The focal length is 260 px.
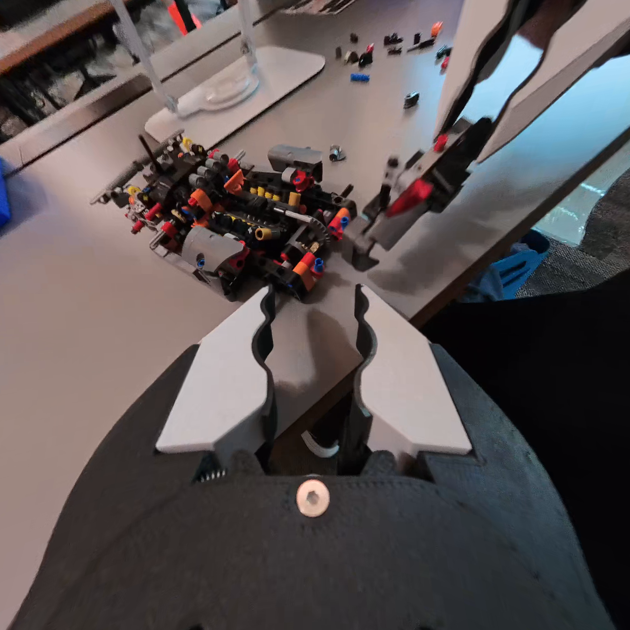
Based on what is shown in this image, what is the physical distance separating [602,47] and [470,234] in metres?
0.09

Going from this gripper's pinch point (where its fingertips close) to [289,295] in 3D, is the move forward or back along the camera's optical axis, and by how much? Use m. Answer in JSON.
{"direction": "forward", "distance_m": 0.033}

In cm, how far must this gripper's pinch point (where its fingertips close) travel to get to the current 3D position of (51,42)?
184.3

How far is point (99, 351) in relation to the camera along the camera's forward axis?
0.20 metres

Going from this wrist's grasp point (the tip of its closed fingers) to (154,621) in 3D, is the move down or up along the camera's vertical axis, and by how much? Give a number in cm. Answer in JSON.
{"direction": "down", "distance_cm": 5.8}

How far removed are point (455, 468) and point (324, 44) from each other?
51.0 cm

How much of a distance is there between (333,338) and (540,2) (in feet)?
0.69

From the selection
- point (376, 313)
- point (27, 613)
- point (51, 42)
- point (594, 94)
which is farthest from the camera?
point (51, 42)

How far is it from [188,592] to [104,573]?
0.01 meters

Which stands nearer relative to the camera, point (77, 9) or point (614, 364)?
point (614, 364)

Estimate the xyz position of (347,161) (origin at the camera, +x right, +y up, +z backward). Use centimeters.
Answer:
(3.0, 13.8, -23.8)

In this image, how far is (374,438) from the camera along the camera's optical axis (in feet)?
0.23

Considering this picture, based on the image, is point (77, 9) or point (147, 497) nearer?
point (147, 497)

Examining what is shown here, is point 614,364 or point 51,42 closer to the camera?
point 614,364

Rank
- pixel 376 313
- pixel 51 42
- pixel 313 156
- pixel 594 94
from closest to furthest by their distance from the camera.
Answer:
pixel 376 313, pixel 313 156, pixel 594 94, pixel 51 42

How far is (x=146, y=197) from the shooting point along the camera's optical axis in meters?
0.21

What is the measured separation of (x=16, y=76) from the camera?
1.23 metres

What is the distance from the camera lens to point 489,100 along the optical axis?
230mm

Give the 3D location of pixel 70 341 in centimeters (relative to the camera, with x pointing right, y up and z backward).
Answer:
(-19.9, -2.1, -21.5)

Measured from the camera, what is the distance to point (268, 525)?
0.05 m

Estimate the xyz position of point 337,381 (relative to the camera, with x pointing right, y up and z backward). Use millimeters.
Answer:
(13, -38, -150)

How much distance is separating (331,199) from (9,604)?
28.8 cm

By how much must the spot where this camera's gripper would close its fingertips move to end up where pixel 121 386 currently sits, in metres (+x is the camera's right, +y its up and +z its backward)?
(-0.134, -0.065, -0.032)

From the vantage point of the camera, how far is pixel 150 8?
3.77m

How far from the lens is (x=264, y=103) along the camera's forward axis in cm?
31.8

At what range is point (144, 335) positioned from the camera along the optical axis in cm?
20.0

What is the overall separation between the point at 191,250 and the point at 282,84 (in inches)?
11.75
